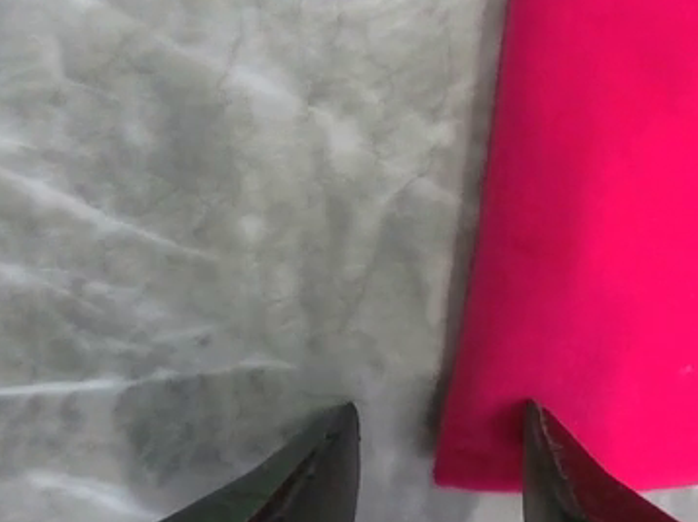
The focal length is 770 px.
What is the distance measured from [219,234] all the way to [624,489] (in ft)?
0.258

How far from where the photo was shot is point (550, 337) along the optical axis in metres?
0.149

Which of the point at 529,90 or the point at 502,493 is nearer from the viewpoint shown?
the point at 529,90

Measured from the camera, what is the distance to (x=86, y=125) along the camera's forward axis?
5.01 inches

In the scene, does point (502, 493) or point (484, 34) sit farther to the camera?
point (502, 493)

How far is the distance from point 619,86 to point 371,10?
0.046 meters

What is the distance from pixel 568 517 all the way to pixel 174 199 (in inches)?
3.23

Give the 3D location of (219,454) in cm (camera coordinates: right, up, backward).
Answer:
(-2.4, -3.7, -14.8)

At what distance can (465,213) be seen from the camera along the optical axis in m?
0.143

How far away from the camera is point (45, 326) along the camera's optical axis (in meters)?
0.135

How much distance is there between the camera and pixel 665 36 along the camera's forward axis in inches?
5.29

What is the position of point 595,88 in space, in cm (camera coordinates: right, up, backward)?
(4.4, 3.1, -13.5)

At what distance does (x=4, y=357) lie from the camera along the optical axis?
5.31 inches

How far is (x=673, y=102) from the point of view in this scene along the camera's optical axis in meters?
0.139

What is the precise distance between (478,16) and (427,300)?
2.04 inches

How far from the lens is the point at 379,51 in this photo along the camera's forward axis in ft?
0.433

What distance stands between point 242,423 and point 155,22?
0.232 feet

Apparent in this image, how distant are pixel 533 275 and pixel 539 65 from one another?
39 millimetres

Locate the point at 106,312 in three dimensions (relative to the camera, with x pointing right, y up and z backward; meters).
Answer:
(-0.040, -0.009, -0.136)

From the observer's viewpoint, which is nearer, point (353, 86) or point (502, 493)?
point (353, 86)

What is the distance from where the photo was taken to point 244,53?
0.128 meters
